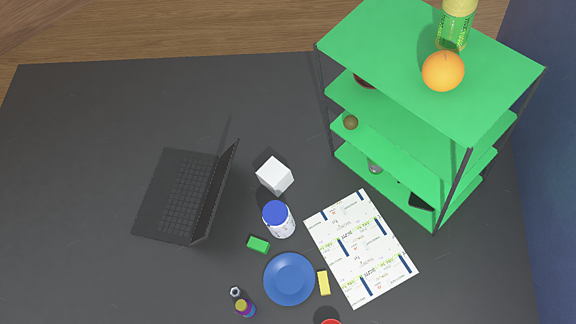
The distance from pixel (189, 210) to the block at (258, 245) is 0.27 metres.
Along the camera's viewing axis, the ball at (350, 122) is 1.23 metres out.
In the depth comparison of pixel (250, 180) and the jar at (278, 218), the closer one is the jar at (278, 218).
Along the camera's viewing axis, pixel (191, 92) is 1.66 metres out.
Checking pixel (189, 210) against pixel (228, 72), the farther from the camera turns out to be pixel (228, 72).
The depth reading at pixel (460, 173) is 0.90 metres.
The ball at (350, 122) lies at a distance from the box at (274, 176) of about 0.29 metres.
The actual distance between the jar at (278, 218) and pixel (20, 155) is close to 1.07 metres.
